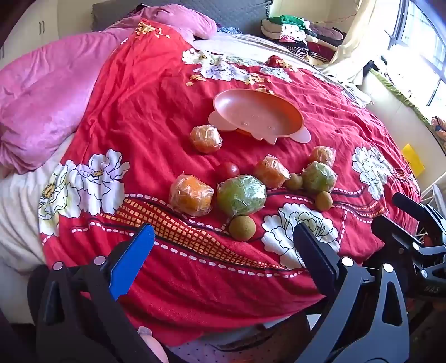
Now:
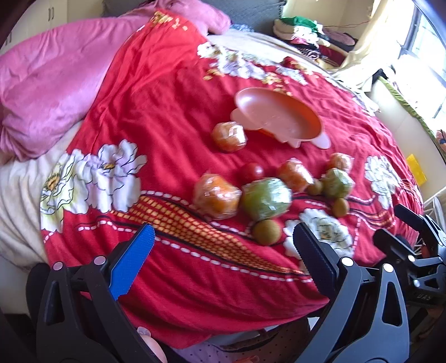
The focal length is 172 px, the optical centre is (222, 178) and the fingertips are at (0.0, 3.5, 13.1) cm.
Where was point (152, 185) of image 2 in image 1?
[134, 189]
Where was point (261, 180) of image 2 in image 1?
[235, 178]
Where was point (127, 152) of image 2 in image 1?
[113, 160]
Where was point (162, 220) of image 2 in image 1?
[143, 220]
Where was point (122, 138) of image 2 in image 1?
[109, 147]
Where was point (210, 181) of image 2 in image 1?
[182, 181]
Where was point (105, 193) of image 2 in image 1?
[94, 197]
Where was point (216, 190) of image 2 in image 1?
[188, 189]
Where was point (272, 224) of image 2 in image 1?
[246, 219]
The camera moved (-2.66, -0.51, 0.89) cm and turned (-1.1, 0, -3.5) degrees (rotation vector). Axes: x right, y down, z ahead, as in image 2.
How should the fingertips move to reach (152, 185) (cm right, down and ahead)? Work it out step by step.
Match in image 1: (134, 189)
Lens distortion: too large to triangulate
Estimated depth ≈ 16.4 cm
Right of the camera ≈ -7.1 cm
Down from the camera ≈ 0.7 cm
Offset = (right, down, depth) - fingertips = (-7.1, 0.7, 16.4) - (0.0, 3.5, 13.1) = (-7.1, -2.8, 3.3) cm
Between the fingers? no
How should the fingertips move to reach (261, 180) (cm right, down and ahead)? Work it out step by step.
Match in image 1: (235, 178)
Lens distortion: small
Without the rotation = (235, 178) rotated by (1.1, 0, 3.5) degrees = (235, 175)
Disparity in x = 235 - 261 = -26 px
Pixels from centre = 235 - 222 = 13 px
Depth = (focal length × move right - pixels from centre × move ahead) / disparity = (172 × (-2.66) - 13 × 0.89) / (-26) = (-457.52 - 11.57) / (-26) = -469.09 / (-26) = 18.0 cm
Right of the camera = (x - centre x) × depth / focal length = (261 - 222) × 18.0 / 172 = 4.1 cm
Down from the camera = (y - centre y) × depth / focal length = (180 - 178) × 18.0 / 172 = 0.2 cm
Offset = (right, down, depth) - fingertips = (4.1, 0.2, 18.0) - (0.0, 3.5, 13.1) = (4.1, -3.3, 4.9) cm
Between the fingers? no
